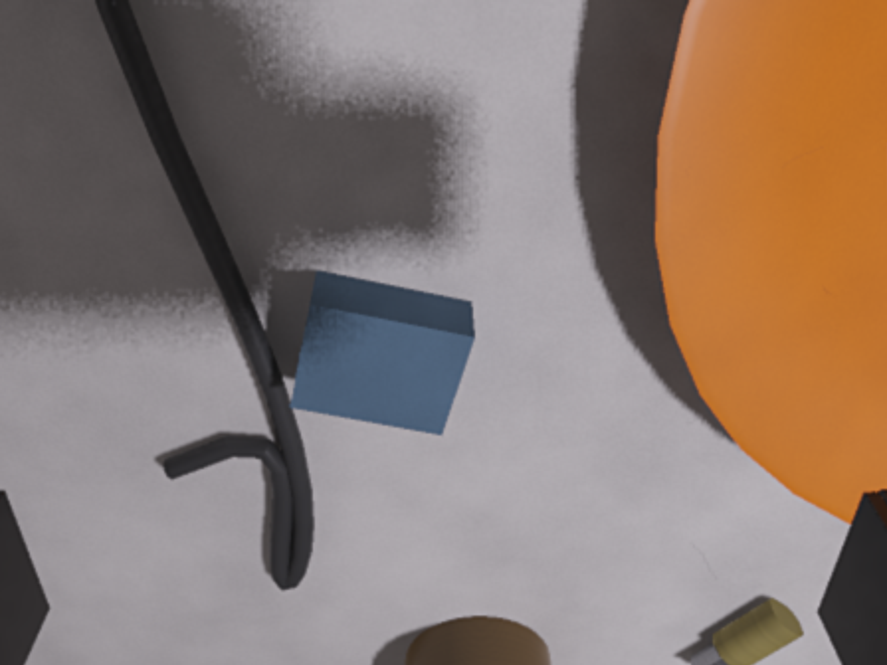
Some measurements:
Q: is the roll of tape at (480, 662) on the gripper's right side
(yes/no)
A: yes
Q: Which way is the plug from the gripper, left or right?
A: right
Q: Distance from the jaw tips to the roll of tape along the approach axis, in mm?
A: approximately 87 millimeters
Q: Forward distance along the gripper's axis, fingertips to the plug, in mm?
A: approximately 94 millimeters
Q: hmm, pixel (153, 533)... left of my hand or right?
A: left
Q: After going 40 millimeters forward, am I still short of the block? (yes/no)
A: yes
Q: How far is the block displaced sideways from the gripper fingers, in mm?
A: left 10 millimeters
Q: In the left-right direction, how far is pixel (341, 501) from the fingers, in mm?
A: left 24 millimeters
